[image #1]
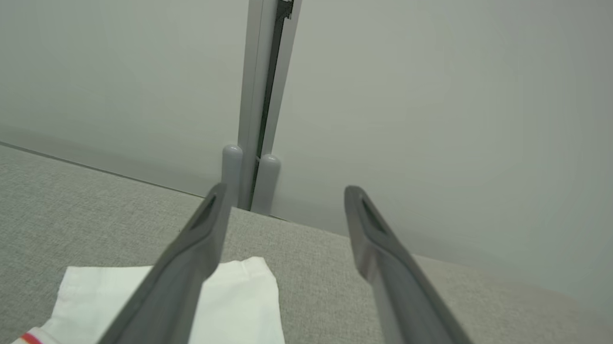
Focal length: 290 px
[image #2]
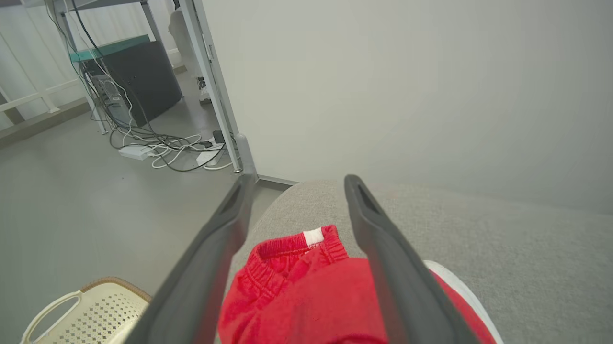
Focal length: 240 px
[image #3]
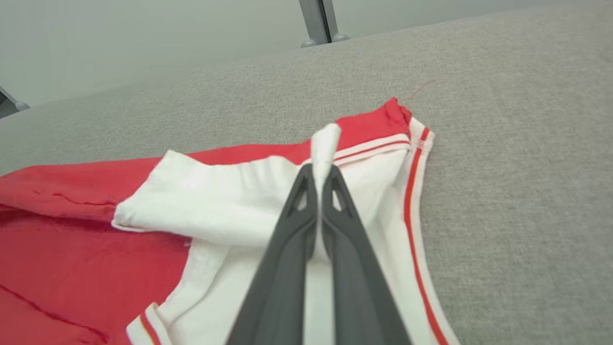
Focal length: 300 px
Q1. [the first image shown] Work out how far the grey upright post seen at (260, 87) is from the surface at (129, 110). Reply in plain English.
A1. 246 millimetres

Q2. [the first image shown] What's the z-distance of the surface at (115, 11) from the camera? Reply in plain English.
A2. Its depth is about 386 millimetres.

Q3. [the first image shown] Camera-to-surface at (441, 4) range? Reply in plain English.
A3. That's 339 millimetres.

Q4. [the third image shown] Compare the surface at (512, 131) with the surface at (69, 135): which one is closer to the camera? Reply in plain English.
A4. The surface at (512, 131) is closest.

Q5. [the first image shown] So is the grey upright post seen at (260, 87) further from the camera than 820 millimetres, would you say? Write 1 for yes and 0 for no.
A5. 0

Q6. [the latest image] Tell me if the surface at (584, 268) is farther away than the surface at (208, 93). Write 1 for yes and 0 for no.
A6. 0

